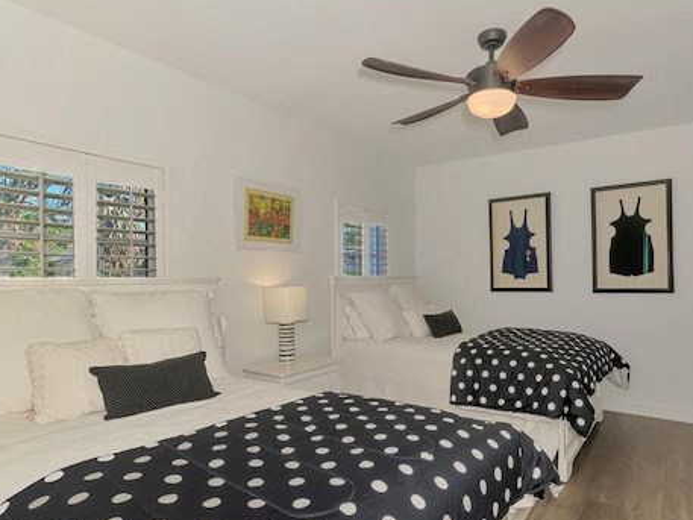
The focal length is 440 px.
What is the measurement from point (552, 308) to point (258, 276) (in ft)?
9.38

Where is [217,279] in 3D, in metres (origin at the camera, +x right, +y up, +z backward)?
(-0.84, -0.14, -3.01)

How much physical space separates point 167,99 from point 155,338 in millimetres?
1561

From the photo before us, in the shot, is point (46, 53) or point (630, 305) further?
point (630, 305)

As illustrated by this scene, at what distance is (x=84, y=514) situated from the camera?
103 centimetres

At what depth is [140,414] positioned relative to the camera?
5.92 feet

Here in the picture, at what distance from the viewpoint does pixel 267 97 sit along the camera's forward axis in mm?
3333

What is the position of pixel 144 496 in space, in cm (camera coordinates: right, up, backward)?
(-49, -58, -109)

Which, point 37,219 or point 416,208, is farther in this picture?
point 416,208

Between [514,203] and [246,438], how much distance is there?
383 cm

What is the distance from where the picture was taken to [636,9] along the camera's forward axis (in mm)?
2068

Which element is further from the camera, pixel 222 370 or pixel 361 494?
pixel 222 370

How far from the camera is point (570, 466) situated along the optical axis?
2619mm

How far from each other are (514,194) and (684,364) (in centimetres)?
219

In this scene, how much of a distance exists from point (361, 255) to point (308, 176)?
100cm

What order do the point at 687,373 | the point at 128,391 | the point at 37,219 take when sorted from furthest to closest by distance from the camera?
the point at 687,373, the point at 37,219, the point at 128,391

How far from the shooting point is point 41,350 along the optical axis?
6.11 feet

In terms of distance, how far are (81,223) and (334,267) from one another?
2.06 metres

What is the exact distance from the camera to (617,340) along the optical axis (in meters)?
3.80

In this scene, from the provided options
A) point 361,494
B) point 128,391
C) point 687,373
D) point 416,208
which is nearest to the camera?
point 361,494

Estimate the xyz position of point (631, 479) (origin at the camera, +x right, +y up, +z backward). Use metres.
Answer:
(1.75, -1.35, -2.46)

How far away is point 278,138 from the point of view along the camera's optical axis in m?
3.59

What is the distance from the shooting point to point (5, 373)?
72.2 inches
